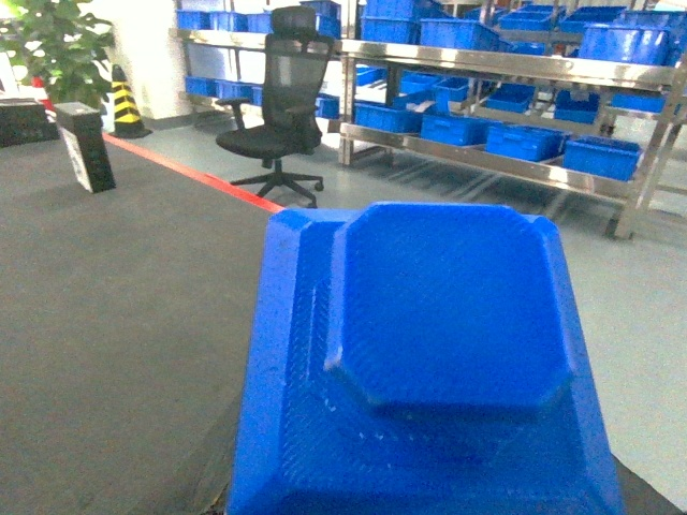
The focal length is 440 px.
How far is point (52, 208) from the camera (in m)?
0.697
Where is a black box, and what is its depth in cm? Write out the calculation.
Position in the image: (87, 145)
Edge pixels: (74, 102), (94, 192)
Span in the image = sqrt((94 - 74)^2 + (192 - 102)^2) = 92 px
Physical span ≈ 15.3 cm
Depth = focal length * physical span / span in the image = 440 * 15.3 / 92 = 73.2 cm
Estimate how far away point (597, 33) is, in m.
2.119
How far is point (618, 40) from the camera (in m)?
2.078
